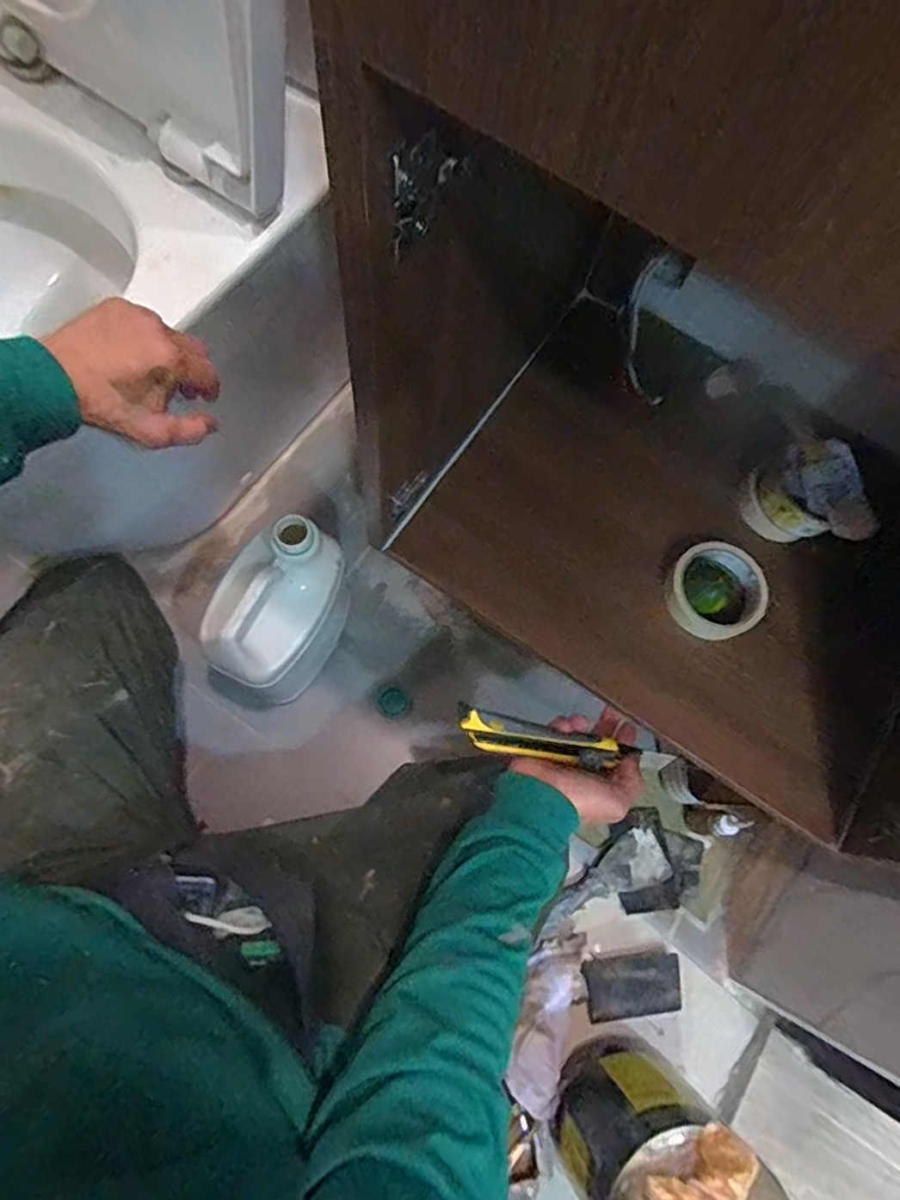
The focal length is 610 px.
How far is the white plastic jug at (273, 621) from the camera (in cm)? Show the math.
Endpoints: (326, 533), (231, 685)
Physical size ~ 21.0 cm
Size in pixels = sqrt((326 - 231)**2 + (685 - 533)**2) = 179 px
Depth = focal length * physical size / size in pixels = 610 * 21.0 / 179 = 71.6 cm
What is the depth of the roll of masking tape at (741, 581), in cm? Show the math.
Endpoints: (664, 591), (769, 591)
Physical size ~ 10.5 cm
Size in pixels = 769 - 664 = 105 px
Depth = focal length * physical size / size in pixels = 610 * 10.5 / 105 = 61.0 cm
